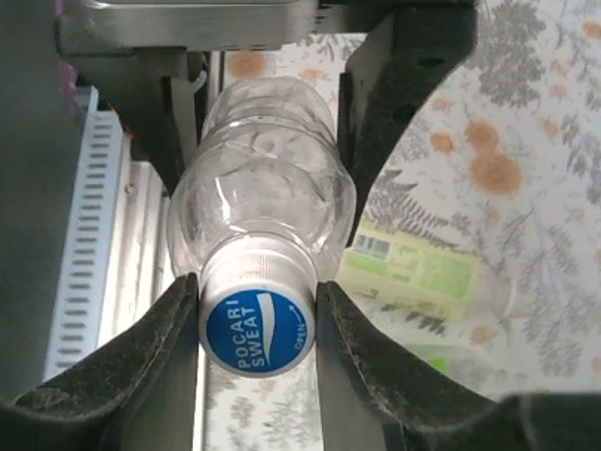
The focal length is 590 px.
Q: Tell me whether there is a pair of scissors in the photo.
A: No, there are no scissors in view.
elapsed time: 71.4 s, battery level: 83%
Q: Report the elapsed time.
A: The elapsed time is 71.4 s.
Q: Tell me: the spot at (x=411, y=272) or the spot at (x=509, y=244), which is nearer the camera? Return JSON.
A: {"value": "spot at (x=411, y=272)"}
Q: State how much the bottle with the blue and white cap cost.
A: I can't tell what the bottle cost from a photo.
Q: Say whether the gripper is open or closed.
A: The gripper is partly open, with its fingers on either side of the capped end of a clear bottle.
